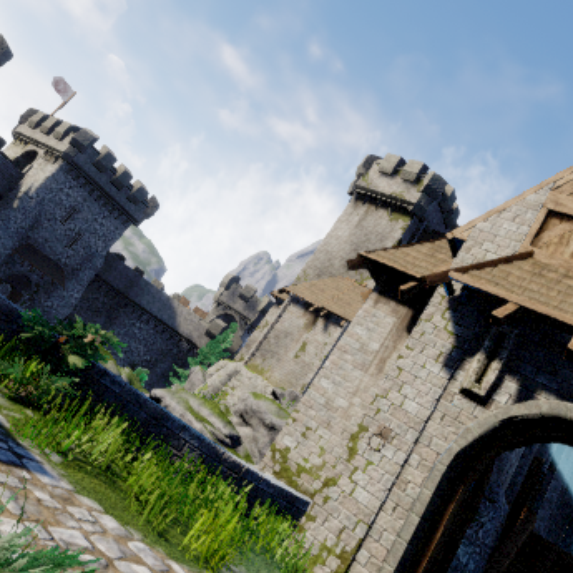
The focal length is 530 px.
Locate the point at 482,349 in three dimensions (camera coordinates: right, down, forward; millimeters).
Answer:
(3176, 974, 8346)

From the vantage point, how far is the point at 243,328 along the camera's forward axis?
2524 inches

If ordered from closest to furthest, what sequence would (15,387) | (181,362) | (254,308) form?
(15,387)
(181,362)
(254,308)

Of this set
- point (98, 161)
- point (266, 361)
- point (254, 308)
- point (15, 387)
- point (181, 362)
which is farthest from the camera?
point (254, 308)

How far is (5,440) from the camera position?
5.27m

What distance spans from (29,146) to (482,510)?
51.9 metres

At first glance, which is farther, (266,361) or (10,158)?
(10,158)

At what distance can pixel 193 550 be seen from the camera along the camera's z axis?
19.3 feet

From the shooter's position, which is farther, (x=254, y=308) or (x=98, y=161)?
(x=254, y=308)

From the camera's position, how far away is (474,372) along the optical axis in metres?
8.24

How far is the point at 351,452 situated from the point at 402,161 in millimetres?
37099

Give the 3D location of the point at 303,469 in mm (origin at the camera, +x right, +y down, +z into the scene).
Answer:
(462, 3846, 11966)

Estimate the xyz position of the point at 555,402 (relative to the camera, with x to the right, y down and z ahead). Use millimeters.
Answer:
(3877, 1629, 7425)

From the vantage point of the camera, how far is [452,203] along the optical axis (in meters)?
41.7

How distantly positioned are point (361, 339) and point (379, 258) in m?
2.07

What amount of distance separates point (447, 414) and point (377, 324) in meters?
4.74

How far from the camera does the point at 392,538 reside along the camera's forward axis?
779 centimetres

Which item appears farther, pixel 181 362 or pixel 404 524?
pixel 181 362

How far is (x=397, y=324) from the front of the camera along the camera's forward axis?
498 inches

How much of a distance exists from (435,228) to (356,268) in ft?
102

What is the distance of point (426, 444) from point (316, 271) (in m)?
32.9

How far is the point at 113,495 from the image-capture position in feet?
19.5

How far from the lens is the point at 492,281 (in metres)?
8.27
